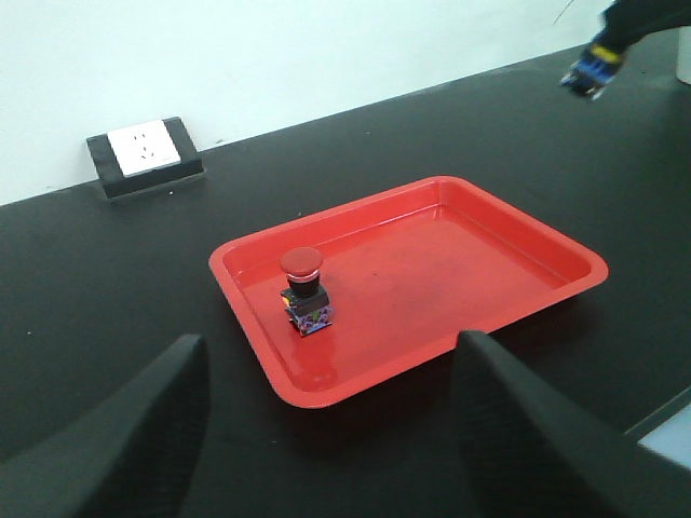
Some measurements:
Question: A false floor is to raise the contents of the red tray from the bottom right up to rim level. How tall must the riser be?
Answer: about 3.1 centimeters

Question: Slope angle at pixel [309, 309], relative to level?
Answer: about 86°

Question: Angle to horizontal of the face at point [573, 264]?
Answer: about 71°

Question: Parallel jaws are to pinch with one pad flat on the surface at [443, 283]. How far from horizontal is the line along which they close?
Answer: about 89°

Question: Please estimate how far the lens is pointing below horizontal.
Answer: about 35°

